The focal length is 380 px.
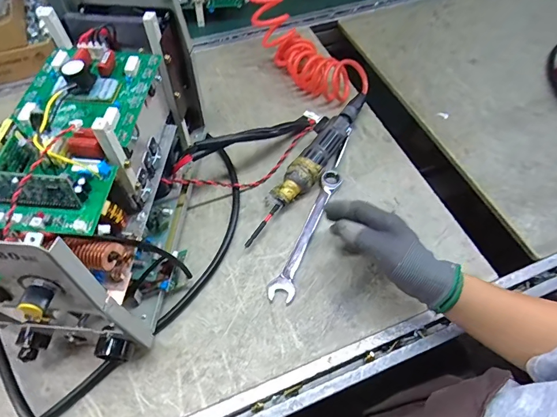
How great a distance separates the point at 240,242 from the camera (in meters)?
0.525

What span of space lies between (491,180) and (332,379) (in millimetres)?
389

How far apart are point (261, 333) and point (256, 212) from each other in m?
0.175

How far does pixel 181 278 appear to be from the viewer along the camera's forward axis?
0.480 m

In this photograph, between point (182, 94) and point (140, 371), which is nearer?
point (140, 371)

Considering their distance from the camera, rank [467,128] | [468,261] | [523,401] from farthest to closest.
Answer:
[467,128] → [468,261] → [523,401]

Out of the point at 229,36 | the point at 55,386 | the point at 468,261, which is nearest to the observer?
the point at 55,386

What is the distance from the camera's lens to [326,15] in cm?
86.7

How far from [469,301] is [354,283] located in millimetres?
134

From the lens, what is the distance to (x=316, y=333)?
0.460 meters

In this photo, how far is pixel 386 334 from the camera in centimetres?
46.3

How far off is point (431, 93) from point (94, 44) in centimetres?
56.0

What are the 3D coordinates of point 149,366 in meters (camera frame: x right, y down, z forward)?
(-0.147, 0.180, 0.437)

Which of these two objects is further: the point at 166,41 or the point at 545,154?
the point at 545,154

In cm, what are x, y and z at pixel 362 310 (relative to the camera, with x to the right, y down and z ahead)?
(10.4, 12.6, 47.3)

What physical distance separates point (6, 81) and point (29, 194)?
1.725ft

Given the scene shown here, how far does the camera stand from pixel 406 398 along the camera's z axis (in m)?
0.504

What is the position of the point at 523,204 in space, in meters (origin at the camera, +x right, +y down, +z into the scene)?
(0.359, -0.006, 0.564)

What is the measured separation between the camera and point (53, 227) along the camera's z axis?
0.315 metres

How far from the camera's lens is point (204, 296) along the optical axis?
0.484m

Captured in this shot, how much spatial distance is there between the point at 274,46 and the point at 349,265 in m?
0.444

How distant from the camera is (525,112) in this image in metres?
0.678
